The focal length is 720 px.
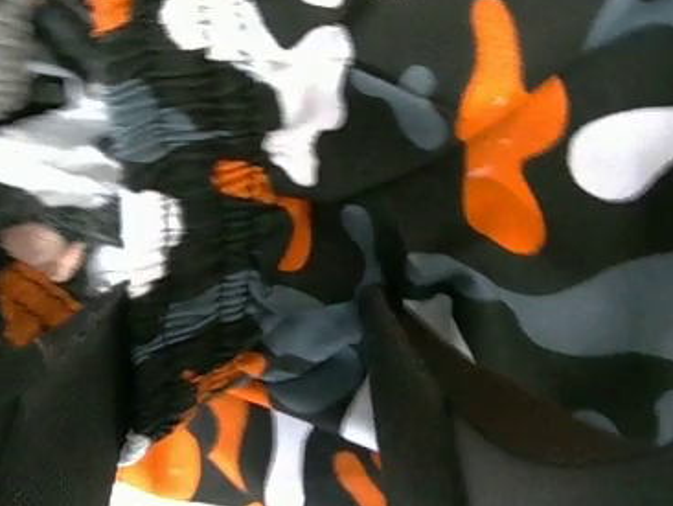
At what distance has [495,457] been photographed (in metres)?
0.067

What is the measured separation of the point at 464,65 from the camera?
0.117 meters

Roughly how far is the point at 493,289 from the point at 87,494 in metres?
0.076

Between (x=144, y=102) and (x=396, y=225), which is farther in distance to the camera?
(x=396, y=225)

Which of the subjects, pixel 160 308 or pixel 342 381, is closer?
pixel 160 308

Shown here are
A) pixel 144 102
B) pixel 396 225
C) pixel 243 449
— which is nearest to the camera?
pixel 144 102

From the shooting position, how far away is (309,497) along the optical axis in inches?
6.52

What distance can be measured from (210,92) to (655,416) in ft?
0.304

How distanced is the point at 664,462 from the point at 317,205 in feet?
0.314

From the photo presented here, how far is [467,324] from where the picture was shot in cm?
13.5

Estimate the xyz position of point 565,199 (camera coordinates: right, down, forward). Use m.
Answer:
(0.039, -0.009, 0.127)

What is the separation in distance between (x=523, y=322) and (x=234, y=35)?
7.0 cm

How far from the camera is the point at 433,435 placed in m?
0.089

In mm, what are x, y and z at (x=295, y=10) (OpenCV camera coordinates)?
(-7, -39, 114)

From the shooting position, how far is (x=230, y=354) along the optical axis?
13.7 centimetres

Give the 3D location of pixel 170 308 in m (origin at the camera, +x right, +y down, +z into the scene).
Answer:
(-0.028, 0.009, 0.120)

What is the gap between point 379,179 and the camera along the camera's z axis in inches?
4.99

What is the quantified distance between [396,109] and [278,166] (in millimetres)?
22

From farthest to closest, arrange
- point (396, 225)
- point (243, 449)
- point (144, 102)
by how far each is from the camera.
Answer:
point (243, 449), point (396, 225), point (144, 102)

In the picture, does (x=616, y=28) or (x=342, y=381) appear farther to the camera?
(x=342, y=381)

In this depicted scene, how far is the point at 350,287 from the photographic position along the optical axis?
14.3 centimetres

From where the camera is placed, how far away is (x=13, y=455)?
8.2 cm

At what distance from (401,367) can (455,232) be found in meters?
0.032
